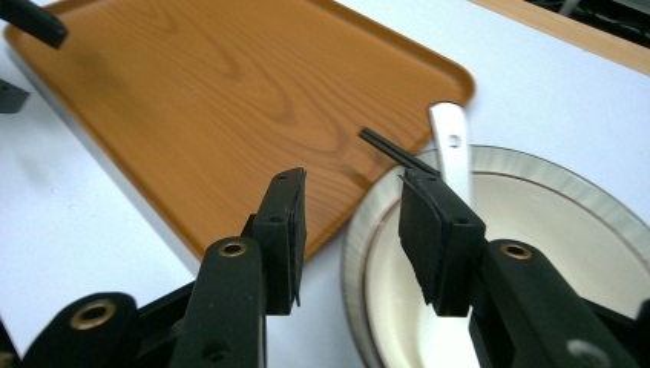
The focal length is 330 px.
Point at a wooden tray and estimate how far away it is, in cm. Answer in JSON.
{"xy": [224, 91], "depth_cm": 28.5}
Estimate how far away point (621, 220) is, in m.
0.193
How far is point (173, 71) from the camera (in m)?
0.297
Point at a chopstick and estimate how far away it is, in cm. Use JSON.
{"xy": [405, 158], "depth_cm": 20.8}
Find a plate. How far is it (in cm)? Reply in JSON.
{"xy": [540, 207], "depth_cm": 15.5}
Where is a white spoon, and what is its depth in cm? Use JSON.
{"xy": [445, 112], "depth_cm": 15.2}
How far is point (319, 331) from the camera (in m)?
0.184
